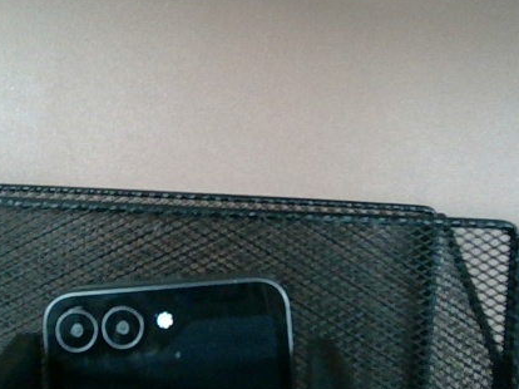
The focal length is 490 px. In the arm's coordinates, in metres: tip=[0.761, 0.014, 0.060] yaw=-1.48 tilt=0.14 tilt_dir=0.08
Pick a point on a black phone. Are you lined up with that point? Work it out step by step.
Black phone: pixel (168, 374)
Where the gripper would land: (179, 351)
Offset right in the picture ≈ -0.002 m
Offset up in the picture ≈ 0.001 m
Picture right, in the arm's axes = (cos(yaw), sin(yaw)) = (cos(-1.48), sin(-1.48)) = (0.091, -0.996)
Picture up, in the arm's axes = (-sin(yaw), cos(yaw)) = (0.996, 0.091)
Move = offset right * picture right + offset up * picture up = -0.002 * (0.091, -0.996) + 0.001 * (0.996, 0.091) = (0.001, 0.002) m
Target = tip + move = (0.761, 0.014) + (0.001, 0.002) = (0.762, 0.016) m
Length of the move = sqrt(0.001^2 + 0.002^2) = 0.002 m
Lined up (within 0.02 m)? 0.002 < 0.02, so yes
